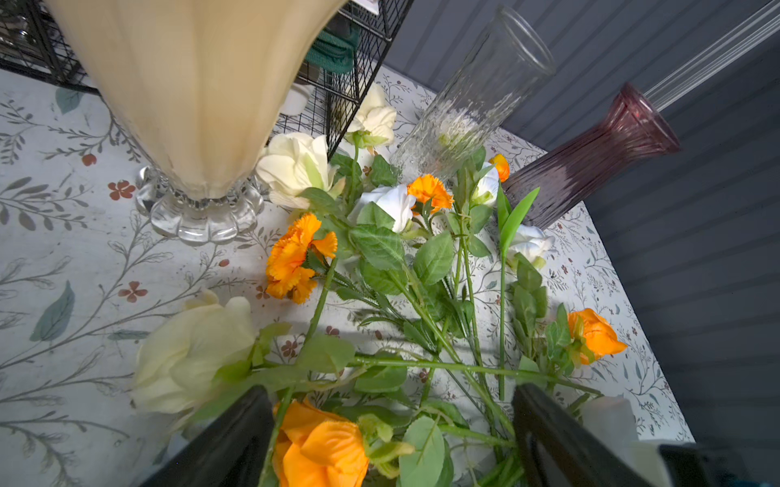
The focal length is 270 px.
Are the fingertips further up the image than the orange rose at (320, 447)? Yes
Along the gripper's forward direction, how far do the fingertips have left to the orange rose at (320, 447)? 1.1 inches
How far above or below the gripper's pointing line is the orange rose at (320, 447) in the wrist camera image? Down: 3.1 inches
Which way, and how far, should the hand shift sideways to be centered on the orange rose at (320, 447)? Left: 1.6 inches
